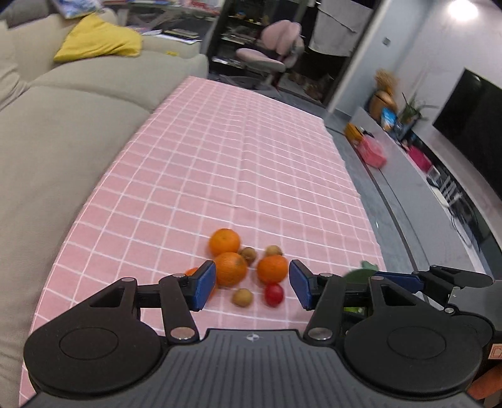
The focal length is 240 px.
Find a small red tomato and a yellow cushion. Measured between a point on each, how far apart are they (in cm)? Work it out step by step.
Small red tomato: pixel (274, 292), depth ~ 29.0 cm
Yellow cushion: pixel (117, 41), depth ~ 73.2 cm
Difference in the image plane ~ 108.4 cm
Depth difference = 73.2 - 29.0 = 44.2 cm
Straight-line distance = sqrt(difference in the image plane**2 + depth difference**2) = sqrt(108.4**2 + 44.2**2) = 117.1 cm
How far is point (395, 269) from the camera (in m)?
1.05
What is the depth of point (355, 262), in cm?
41.0
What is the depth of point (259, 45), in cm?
202.2
